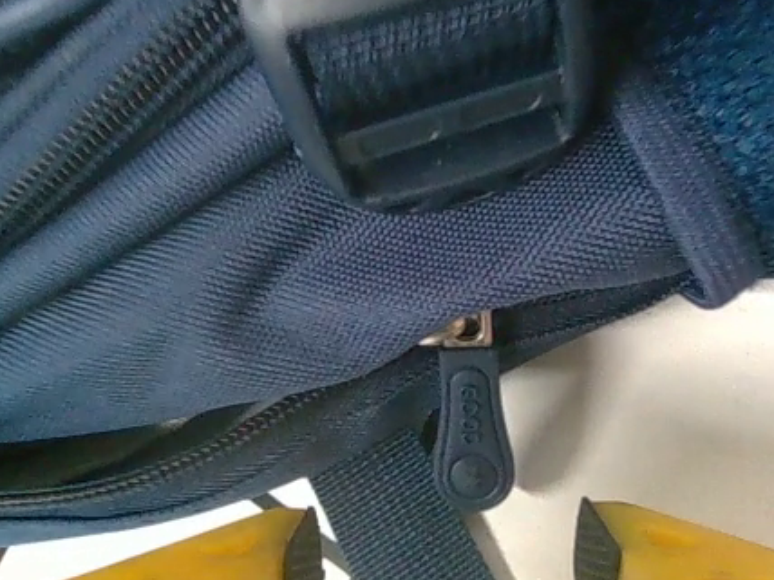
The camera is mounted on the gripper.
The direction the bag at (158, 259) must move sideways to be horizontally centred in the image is right.
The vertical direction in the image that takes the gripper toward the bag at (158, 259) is up.
